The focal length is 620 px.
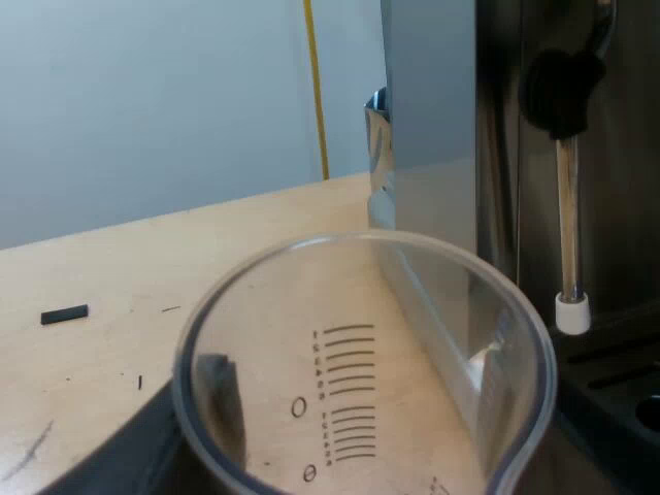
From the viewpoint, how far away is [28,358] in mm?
405

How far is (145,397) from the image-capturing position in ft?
1.197

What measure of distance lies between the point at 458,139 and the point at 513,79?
3.7 centimetres

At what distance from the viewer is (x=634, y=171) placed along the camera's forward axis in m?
0.253

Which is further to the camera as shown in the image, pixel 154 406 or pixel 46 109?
pixel 46 109

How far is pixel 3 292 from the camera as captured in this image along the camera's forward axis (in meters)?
0.472

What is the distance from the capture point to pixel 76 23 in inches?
33.29

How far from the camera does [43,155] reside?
894 millimetres

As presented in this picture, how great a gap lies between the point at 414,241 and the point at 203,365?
0.042 meters

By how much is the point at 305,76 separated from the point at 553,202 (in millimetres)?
720

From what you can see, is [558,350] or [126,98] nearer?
[558,350]

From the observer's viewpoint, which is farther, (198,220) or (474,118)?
(198,220)

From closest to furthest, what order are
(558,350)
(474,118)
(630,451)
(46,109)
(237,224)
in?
1. (630,451)
2. (474,118)
3. (558,350)
4. (237,224)
5. (46,109)

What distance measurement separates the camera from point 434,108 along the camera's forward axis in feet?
0.908

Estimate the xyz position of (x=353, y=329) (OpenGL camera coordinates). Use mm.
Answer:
(3, -13, -124)

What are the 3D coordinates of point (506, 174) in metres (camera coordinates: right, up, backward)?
(0.066, 0.035, -0.247)

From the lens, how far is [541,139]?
236 mm

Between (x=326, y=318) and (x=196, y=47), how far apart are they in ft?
2.779

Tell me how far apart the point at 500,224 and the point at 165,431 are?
19.5cm

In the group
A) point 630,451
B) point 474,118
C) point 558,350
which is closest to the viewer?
point 630,451

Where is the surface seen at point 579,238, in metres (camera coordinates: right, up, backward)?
(0.091, 0.009, -0.238)

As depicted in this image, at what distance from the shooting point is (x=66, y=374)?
1.275 ft

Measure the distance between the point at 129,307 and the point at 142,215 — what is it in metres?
0.557
